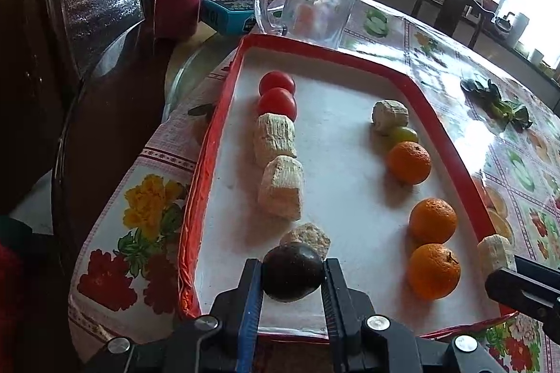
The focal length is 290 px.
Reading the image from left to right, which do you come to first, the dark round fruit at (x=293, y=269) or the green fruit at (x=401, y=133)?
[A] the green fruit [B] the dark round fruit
[B]
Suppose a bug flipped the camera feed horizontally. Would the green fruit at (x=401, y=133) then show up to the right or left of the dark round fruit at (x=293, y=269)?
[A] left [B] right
[A]
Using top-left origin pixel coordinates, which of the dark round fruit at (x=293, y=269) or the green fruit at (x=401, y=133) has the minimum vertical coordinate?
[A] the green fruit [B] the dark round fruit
[A]
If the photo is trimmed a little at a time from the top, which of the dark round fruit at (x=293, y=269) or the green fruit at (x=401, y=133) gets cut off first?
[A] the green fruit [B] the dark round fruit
[A]
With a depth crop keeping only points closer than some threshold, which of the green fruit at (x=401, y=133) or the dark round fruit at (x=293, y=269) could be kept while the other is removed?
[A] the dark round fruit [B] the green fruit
[A]
